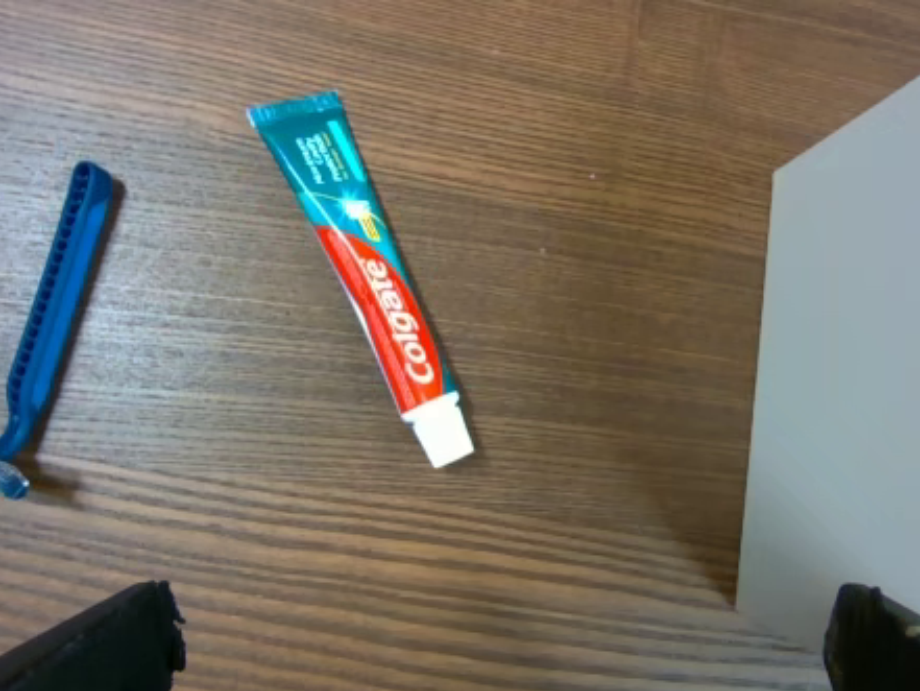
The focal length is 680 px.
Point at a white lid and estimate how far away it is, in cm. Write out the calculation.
Position in the image: (437, 418)
Opposite edges: (429, 402), (454, 460)
Span in the image = sqrt((454 - 429)^2 + (460 - 402)^2) = 63 px
Physical span ≈ 2.2 cm
Distance = focal length * physical span / span in the image = 680 * 2.2 / 63 = 23.7 cm
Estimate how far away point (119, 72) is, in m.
0.245
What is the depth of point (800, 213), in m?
0.268
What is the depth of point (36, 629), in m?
0.227
